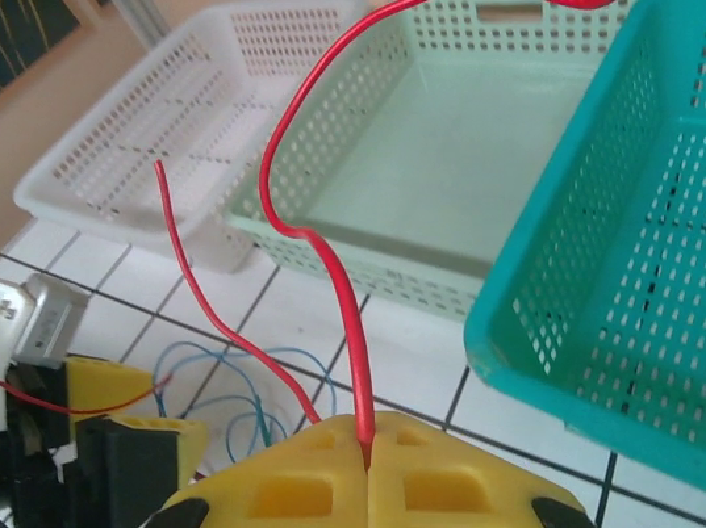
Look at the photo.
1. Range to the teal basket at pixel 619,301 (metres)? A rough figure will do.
0.36
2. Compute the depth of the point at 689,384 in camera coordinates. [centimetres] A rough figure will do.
31
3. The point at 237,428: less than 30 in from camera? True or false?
True.
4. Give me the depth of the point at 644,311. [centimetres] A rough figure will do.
35
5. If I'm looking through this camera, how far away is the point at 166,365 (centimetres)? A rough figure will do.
46
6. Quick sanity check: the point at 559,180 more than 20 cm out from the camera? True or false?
True.
